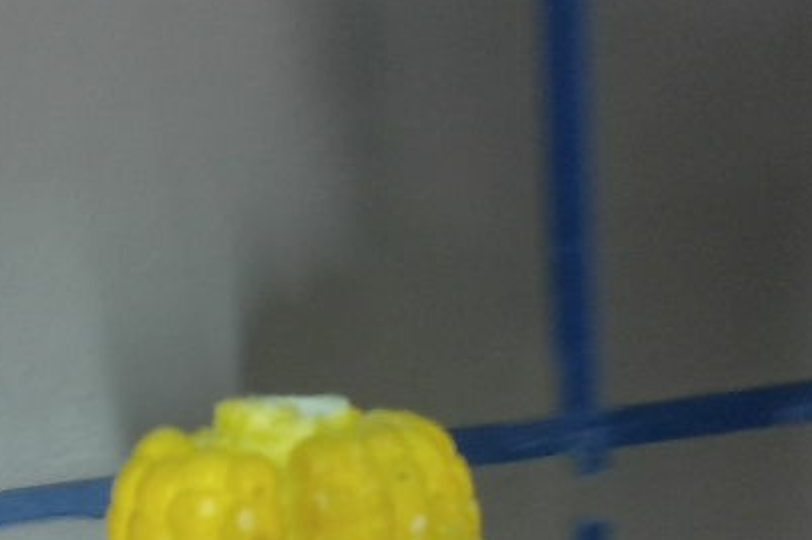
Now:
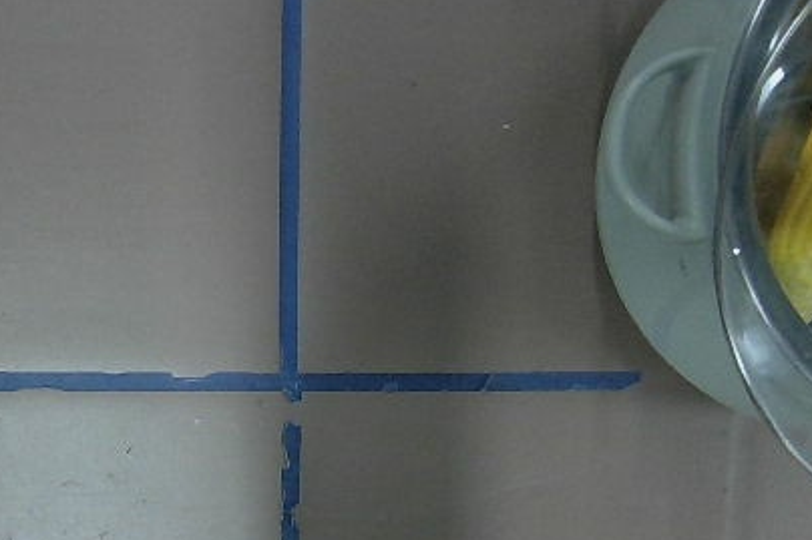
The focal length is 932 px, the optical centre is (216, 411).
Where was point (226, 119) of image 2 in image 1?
out of view
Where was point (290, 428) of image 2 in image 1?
[583, 530]
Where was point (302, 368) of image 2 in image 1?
[607, 403]
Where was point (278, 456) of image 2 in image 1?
out of view
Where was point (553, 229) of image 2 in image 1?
out of view
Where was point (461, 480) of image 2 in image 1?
out of view
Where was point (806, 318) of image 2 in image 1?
out of view
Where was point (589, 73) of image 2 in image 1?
out of view
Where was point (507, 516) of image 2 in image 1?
out of view
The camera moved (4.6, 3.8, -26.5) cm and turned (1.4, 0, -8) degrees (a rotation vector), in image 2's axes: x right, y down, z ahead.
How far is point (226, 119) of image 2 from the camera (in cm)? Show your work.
Match in image 1: out of view, so can't triangulate
Estimated depth ≈ 47.0 cm
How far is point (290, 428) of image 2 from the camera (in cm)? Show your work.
Match in image 1: (583, 530)
Lens distortion: small
Without the rotation = (583, 530) rotated by (-1.4, 0, 8) degrees = (563, 603)
Parallax in x = 563 − 290 = 273 px
Pixels from centre = 563 − 216 = 347 px
Depth = (focal length × move right − pixels from centre × move ahead) / parallax = (932 × 4.6 − 347 × (-26.5)) / 273 = (4287.2 − (-9195.5)) / 273 = 13482.7 / 273 = 49.4 cm
